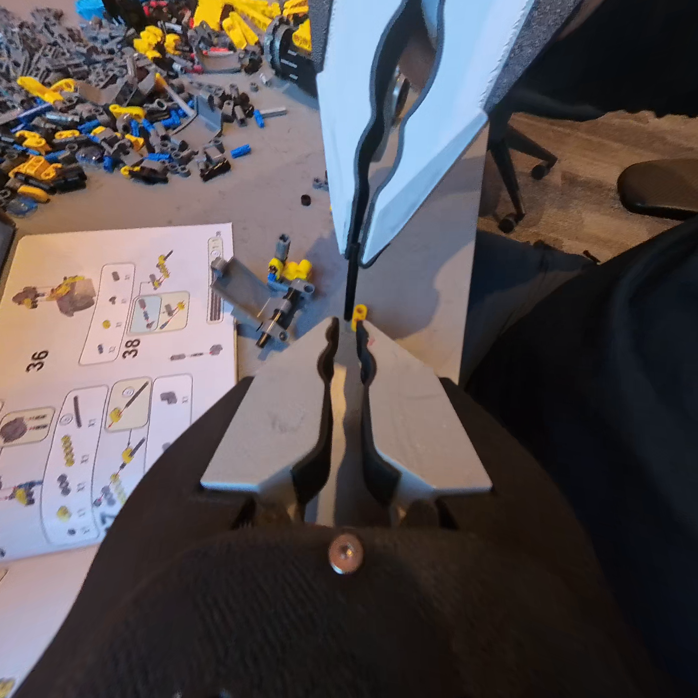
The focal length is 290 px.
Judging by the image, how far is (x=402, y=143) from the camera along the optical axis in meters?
0.103

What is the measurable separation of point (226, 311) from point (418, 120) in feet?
0.441

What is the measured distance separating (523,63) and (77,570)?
0.790 feet

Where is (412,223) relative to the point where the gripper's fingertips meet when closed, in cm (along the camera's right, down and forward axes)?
(4.8, -8.1, 7.1)

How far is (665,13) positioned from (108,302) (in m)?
0.358

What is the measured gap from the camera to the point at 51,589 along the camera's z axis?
0.372ft

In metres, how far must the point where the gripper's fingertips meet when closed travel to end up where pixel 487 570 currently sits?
0.119

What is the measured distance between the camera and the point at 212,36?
27.8 centimetres

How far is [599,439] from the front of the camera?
0.168 metres

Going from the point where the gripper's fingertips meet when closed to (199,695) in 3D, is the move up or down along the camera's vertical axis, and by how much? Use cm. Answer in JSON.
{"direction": "down", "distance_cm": 5.8}

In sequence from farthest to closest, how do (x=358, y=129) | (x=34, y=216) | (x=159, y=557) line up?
(x=34, y=216)
(x=358, y=129)
(x=159, y=557)

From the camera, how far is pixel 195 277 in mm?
186

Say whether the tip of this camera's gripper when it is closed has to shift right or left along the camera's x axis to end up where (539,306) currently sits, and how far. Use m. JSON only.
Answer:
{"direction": "right", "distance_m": 0.174}

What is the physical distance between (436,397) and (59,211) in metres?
0.267

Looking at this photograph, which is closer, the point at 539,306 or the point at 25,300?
the point at 25,300

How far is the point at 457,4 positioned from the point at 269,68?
0.918 feet

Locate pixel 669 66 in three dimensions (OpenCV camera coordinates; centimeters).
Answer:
(20.4, -18.0, 18.7)

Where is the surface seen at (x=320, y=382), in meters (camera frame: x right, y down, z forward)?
(-0.009, 0.011, 0.093)

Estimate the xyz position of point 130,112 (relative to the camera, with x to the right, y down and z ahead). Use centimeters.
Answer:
(-17.1, -18.5, 22.9)

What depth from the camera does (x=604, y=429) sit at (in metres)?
0.167

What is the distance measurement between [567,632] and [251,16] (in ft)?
1.597

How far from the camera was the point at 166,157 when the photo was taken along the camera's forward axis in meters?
0.218

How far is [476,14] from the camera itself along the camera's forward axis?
8.7cm

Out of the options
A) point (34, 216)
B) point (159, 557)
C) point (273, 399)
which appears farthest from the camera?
point (34, 216)

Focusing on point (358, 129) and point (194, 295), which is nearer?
point (358, 129)

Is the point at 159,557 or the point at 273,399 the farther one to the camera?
the point at 273,399

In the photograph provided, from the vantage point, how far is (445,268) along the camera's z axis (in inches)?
8.26
